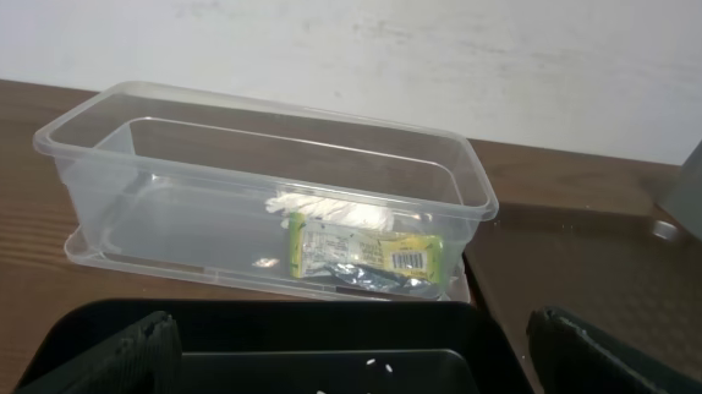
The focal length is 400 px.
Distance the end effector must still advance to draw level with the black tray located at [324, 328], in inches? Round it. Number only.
5
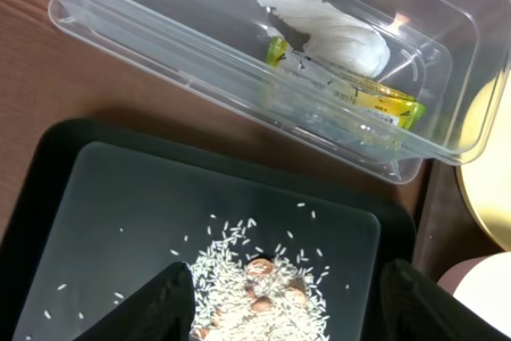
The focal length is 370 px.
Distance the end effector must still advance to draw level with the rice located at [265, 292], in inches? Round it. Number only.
5
